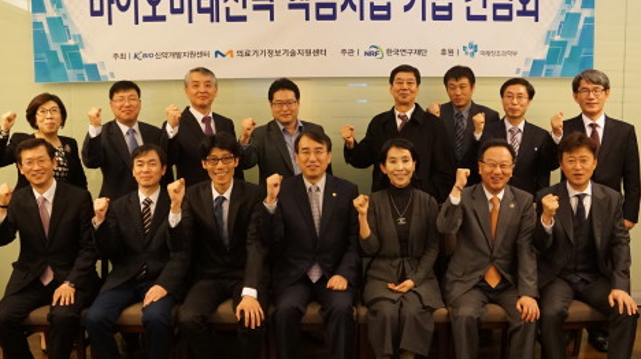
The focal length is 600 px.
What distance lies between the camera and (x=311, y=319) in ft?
10.2

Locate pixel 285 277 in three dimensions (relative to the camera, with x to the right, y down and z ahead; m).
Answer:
(-0.19, 0.53, 3.25)

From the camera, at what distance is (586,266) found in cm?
323

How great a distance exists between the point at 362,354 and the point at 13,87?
3.20 metres

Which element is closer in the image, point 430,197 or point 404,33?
point 430,197

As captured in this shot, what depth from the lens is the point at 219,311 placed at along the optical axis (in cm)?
313

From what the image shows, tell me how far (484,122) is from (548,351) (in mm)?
1391

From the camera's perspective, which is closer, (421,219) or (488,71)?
(421,219)

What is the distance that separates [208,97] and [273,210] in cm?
102

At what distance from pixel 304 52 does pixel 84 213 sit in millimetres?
1892

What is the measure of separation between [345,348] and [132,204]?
137 cm

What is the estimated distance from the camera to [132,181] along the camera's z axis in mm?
3684

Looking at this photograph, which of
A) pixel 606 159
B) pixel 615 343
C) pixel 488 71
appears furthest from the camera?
pixel 488 71

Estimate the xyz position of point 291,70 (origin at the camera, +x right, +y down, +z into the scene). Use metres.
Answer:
(-0.21, -0.78, 4.32)

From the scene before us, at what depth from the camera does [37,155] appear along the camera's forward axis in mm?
3157

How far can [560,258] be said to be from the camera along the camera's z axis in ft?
10.5

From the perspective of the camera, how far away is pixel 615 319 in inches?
118

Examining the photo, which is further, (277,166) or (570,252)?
(277,166)

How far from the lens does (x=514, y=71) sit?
434 centimetres

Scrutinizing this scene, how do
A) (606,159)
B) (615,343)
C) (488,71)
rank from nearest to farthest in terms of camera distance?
1. (615,343)
2. (606,159)
3. (488,71)

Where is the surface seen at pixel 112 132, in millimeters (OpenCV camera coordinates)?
(-1273, -290, 3711)

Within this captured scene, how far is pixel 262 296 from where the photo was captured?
10.4ft

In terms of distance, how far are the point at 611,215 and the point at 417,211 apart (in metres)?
1.03
